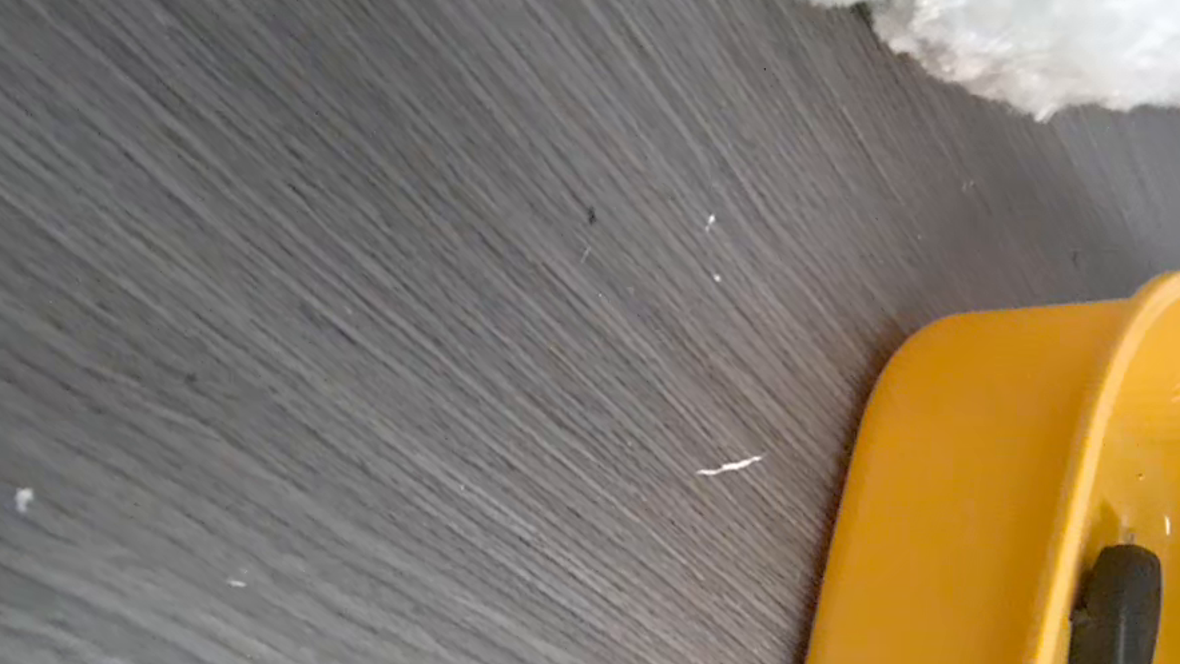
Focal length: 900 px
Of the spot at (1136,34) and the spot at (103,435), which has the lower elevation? spot at (103,435)
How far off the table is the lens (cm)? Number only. 15.2
